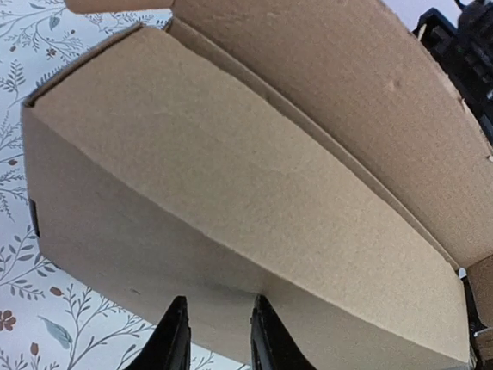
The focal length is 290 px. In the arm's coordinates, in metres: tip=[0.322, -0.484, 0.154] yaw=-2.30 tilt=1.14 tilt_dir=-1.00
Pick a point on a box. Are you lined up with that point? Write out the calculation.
Box: pixel (277, 146)
Going straight down, the gripper lands at: (122, 323)
Gap right in the picture: about 0.001 m
Gap up in the picture: about 0.048 m
Picture right, in the arm's axes = (cos(yaw), sin(yaw)) = (cos(-2.30), sin(-2.30)) = (-0.666, -0.746)
Picture up, in the arm's axes = (-sin(yaw), cos(yaw)) = (0.746, -0.666)
Move = gap right * picture right + gap up * picture up = 0.001 * (-0.666, -0.746) + 0.048 * (0.746, -0.666) = (0.035, -0.033) m
Goal = tip + move = (0.322, -0.484) + (0.035, -0.033) = (0.357, -0.517) m
Length of the move = sqrt(0.035^2 + (-0.033)^2) = 0.048 m
Lined up (within 0.02 m)? 0.048 >= 0.02, so no
